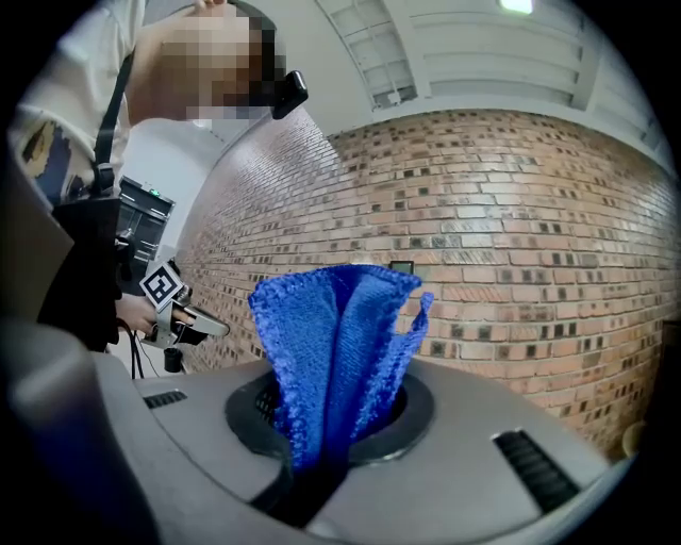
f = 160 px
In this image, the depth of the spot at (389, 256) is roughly 614 mm.
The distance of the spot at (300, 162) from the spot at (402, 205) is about 913 mm.
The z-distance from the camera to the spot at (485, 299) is 423 mm.
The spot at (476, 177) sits 511 mm from the camera.
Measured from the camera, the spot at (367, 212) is 708 mm away.
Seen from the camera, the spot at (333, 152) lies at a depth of 933 mm.
